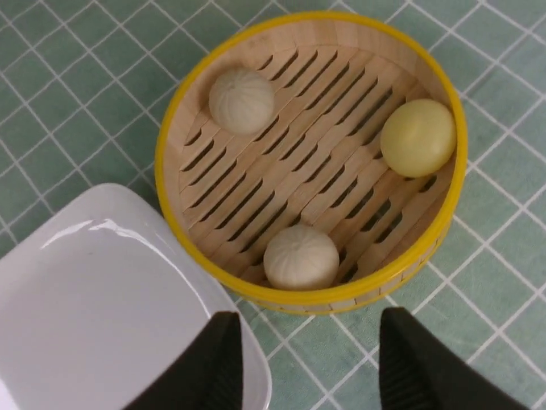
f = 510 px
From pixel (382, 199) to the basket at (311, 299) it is 10.0 centimeters.
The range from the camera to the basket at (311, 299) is 33.4 centimeters.
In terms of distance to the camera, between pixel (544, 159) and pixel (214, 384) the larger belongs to pixel (544, 159).
